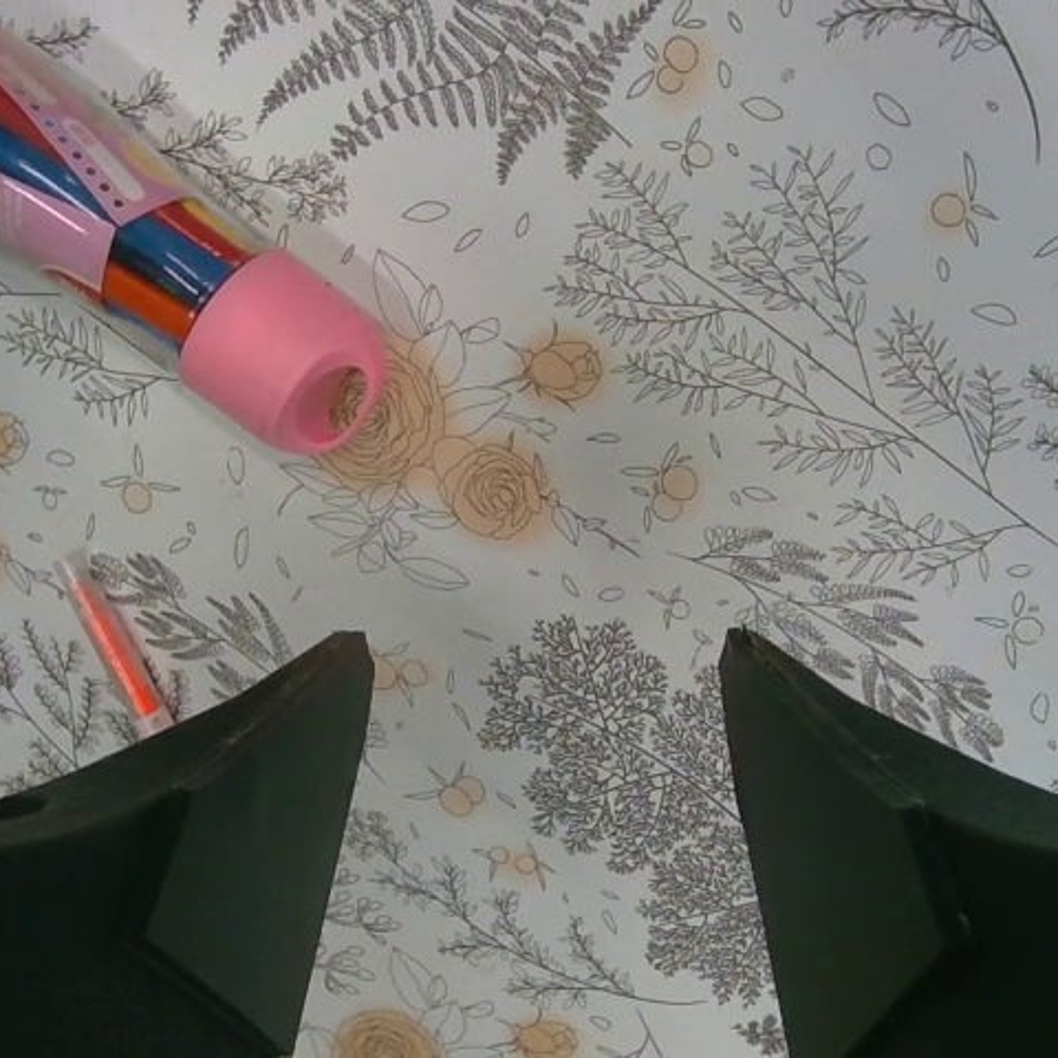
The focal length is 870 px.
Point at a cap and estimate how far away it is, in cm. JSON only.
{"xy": [274, 347], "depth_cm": 20.3}
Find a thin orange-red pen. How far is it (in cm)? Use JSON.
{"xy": [106, 633], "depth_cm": 26.2}
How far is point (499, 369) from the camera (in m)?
0.240
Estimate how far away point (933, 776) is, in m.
0.083
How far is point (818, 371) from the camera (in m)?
0.232
